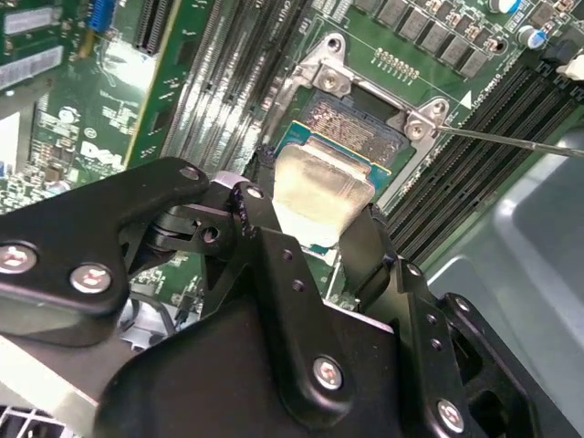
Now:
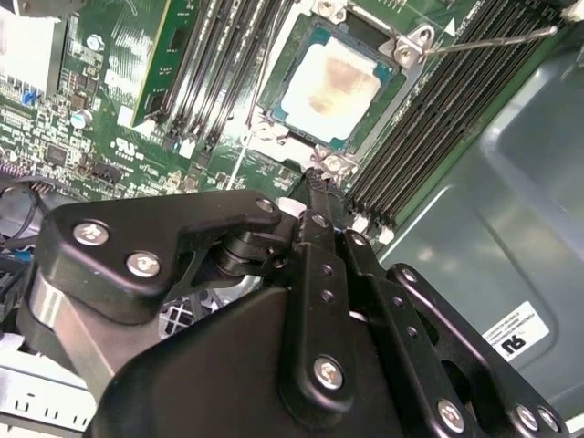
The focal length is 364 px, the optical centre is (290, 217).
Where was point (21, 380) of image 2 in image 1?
out of view
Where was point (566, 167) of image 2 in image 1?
out of view
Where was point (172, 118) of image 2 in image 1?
hidden
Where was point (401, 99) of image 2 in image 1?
[410, 171]
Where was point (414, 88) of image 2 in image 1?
[425, 159]
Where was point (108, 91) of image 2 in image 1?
[85, 162]
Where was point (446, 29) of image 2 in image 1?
[462, 102]
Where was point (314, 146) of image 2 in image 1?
hidden
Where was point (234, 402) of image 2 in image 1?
on the gripper
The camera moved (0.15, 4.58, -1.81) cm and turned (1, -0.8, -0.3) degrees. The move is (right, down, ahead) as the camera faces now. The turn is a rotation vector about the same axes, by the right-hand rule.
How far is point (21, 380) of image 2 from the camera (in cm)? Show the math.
In image 1: out of view, so can't triangulate
Depth ≈ 22.4 cm
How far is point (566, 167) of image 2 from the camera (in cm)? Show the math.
In image 1: out of view, so can't triangulate
Depth ≈ 15.7 cm
